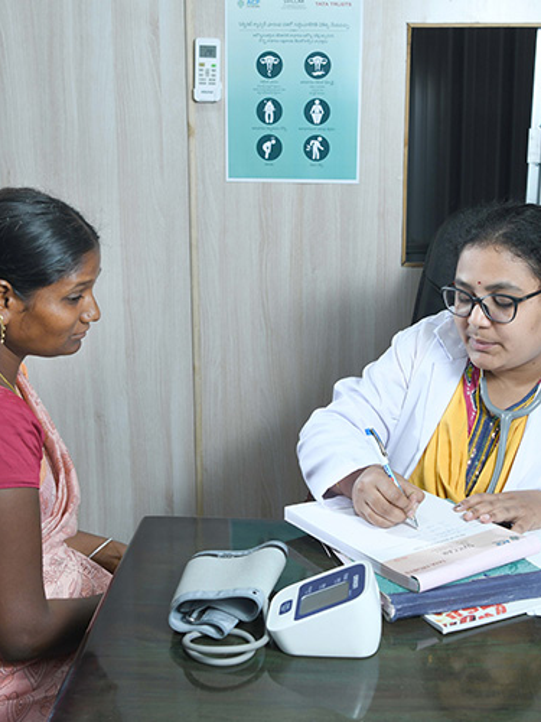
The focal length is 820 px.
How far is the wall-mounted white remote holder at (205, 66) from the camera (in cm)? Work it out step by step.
Endpoints: (207, 37), (207, 103)
Real size ≈ 18.8 cm
Size in the image = 103 - 37 = 66 px
Distance from the camera = focal length × real size / size in the image = 820 × 18.8 / 66 = 233.6 cm
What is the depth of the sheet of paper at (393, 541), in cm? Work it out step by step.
Endpoints: (304, 532), (493, 525)
Real size ≈ 28.6 cm
Size in the image = √((493 - 304)² + (532 - 525)²) = 189 px
Distance from the camera = focal length × real size / size in the image = 820 × 28.6 / 189 = 124.1 cm
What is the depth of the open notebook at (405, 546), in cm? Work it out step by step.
Endpoints: (284, 510), (539, 548)
Real size ≈ 37.3 cm
Size in the image = √((539 - 284)² + (548 - 510)²) = 258 px
Distance from the camera = focal length × real size / size in the image = 820 × 37.3 / 258 = 118.6 cm
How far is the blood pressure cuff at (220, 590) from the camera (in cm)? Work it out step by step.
Endpoints: (169, 626), (285, 544)
Real size ≈ 18.0 cm
Size in the image = √((285 - 169)² + (626 - 544)²) = 142 px
Distance from the camera = focal length × real size / size in the image = 820 × 18.0 / 142 = 103.9 cm
